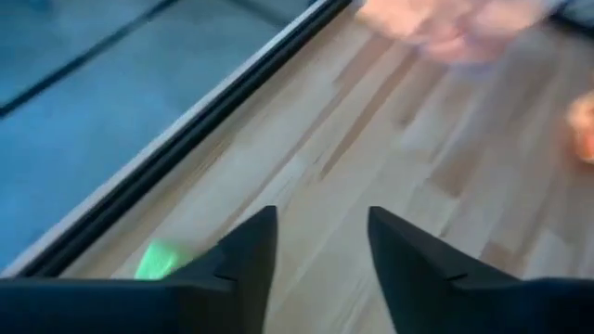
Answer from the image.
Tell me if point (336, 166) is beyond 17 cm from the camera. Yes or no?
Yes
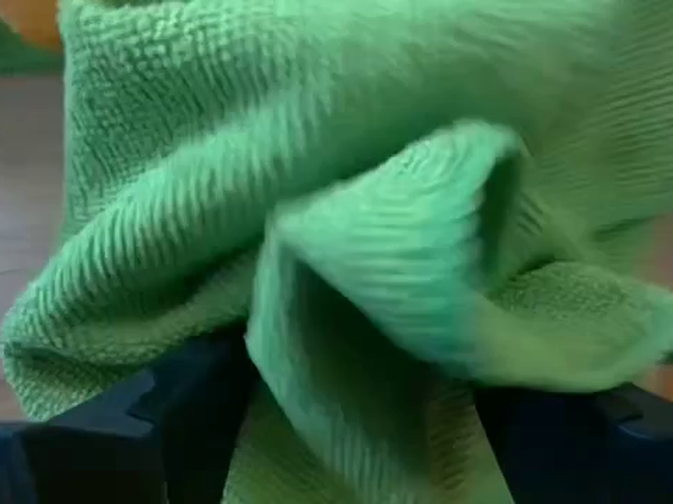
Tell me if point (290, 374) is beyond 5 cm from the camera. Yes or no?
Yes
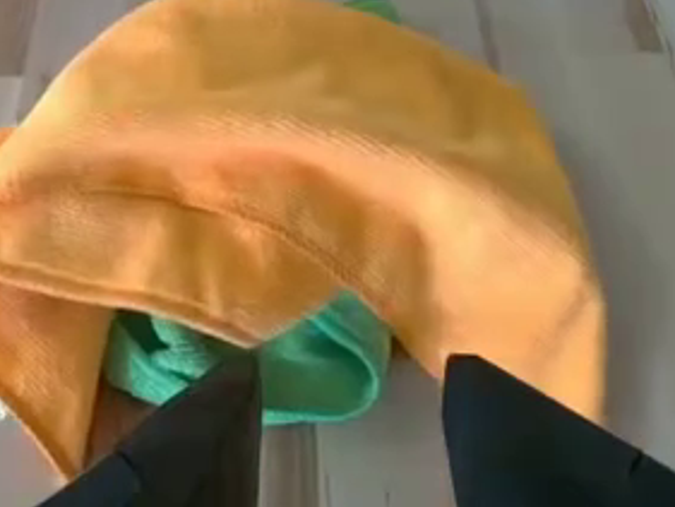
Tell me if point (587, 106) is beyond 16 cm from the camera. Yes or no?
Yes
